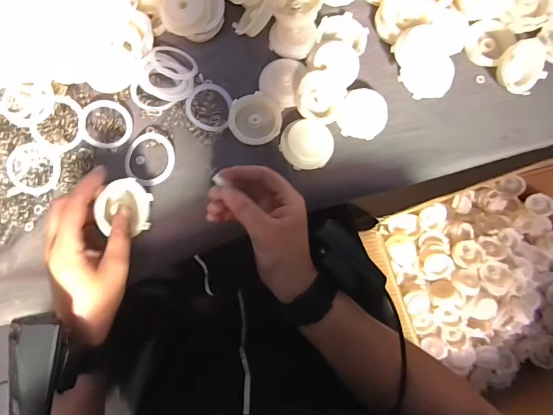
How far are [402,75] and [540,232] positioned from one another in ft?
2.441

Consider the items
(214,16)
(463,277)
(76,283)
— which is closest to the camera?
(76,283)

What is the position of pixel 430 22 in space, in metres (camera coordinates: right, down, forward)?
(0.163, -0.201, 0.396)

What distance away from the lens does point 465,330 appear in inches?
32.66

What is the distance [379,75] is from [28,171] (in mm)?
395

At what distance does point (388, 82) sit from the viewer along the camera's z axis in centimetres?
41.1

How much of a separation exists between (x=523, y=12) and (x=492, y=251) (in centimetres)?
54.5

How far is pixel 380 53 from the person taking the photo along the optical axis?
1.356 feet

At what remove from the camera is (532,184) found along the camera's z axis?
3.150 feet

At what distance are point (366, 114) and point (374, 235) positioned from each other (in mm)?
354

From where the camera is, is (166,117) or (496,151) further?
(496,151)

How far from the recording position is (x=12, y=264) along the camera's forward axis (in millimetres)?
341

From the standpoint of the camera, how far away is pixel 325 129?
377mm

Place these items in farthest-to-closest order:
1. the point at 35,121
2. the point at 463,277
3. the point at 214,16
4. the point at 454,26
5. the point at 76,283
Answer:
the point at 463,277 > the point at 454,26 > the point at 214,16 > the point at 35,121 > the point at 76,283

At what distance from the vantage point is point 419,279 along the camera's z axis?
2.692 feet

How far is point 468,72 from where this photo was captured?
42.6 cm

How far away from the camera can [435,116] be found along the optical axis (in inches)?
16.19

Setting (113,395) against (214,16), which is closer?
(214,16)

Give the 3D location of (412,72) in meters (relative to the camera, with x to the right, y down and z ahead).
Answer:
(0.143, -0.147, 0.400)

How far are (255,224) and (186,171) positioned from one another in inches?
4.61

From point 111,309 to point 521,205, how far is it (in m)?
0.976

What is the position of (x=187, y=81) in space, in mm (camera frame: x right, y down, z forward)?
(-96, -136, 365)
